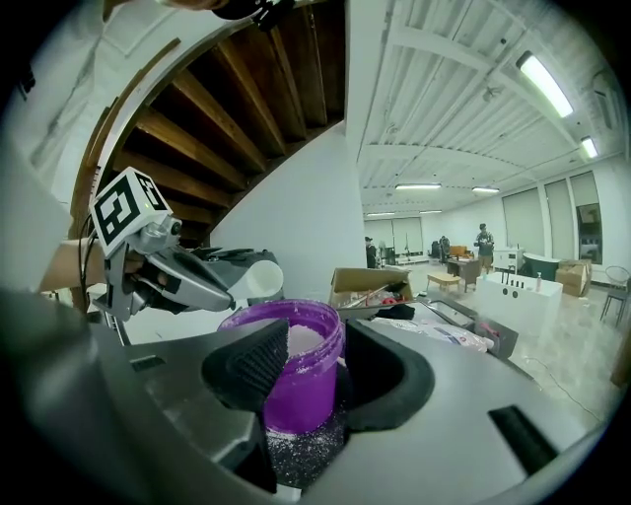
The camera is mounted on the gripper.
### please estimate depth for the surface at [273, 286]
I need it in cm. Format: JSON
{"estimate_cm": 18.6}

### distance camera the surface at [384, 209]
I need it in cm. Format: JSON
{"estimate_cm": 397.1}

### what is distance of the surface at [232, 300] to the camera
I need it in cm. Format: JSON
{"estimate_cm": 16.0}

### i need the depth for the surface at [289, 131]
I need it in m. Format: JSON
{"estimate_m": 1.258}

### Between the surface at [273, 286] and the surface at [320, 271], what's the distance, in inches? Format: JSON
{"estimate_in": 54.7}

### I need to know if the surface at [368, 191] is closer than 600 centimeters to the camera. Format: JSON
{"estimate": true}

